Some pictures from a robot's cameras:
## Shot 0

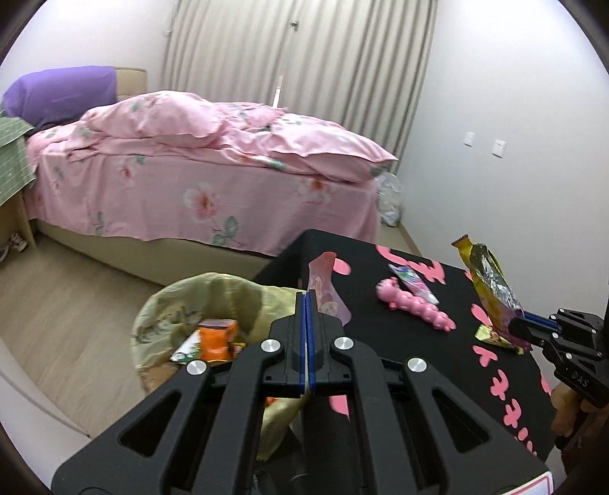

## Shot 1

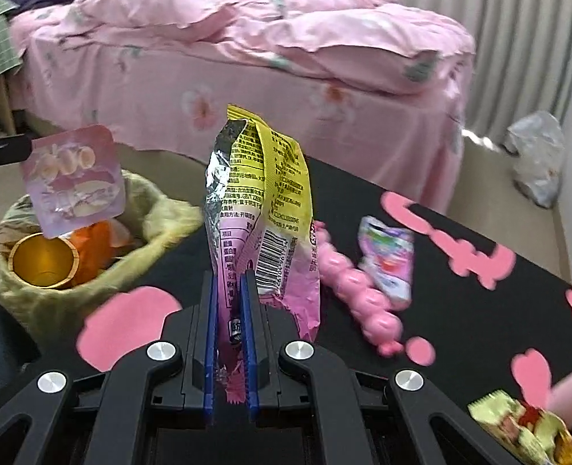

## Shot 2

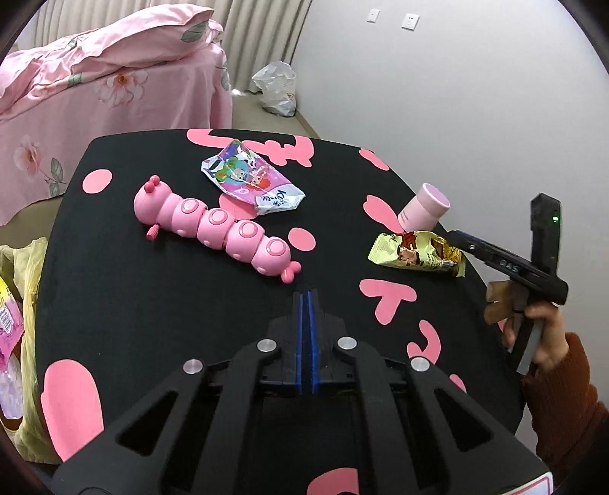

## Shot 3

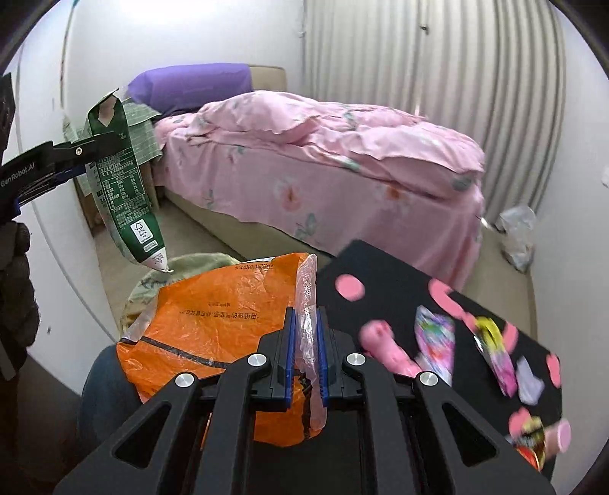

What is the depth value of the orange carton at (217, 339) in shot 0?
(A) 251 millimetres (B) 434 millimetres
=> (A) 251 millimetres
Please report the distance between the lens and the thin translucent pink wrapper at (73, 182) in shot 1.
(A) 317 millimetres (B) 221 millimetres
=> (B) 221 millimetres
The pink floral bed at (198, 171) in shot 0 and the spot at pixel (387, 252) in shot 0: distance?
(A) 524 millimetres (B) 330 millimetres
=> (A) 524 millimetres
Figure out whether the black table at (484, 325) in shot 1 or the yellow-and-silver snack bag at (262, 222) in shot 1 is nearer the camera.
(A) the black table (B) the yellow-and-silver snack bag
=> (B) the yellow-and-silver snack bag
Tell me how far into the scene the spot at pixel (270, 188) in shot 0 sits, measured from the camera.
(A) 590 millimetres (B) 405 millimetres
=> (A) 590 millimetres
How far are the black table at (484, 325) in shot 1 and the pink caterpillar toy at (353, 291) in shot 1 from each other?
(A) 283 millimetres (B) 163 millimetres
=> (B) 163 millimetres
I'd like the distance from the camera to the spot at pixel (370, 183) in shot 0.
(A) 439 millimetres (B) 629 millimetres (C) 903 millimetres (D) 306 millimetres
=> (B) 629 millimetres
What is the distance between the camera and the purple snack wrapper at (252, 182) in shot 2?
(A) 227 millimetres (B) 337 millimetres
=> (A) 227 millimetres
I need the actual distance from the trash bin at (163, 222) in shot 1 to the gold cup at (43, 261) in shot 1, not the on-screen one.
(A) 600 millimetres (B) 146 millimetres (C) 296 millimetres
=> (B) 146 millimetres
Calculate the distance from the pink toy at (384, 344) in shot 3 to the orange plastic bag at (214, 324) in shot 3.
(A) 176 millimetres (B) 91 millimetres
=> (A) 176 millimetres
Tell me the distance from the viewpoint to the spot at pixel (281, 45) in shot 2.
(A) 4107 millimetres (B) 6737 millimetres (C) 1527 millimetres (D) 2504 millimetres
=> (C) 1527 millimetres
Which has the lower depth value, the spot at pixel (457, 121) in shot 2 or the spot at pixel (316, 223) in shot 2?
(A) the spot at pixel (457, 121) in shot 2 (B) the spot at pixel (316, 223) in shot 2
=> (B) the spot at pixel (316, 223) in shot 2
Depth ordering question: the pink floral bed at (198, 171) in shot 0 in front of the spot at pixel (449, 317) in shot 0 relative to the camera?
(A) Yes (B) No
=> (B) No
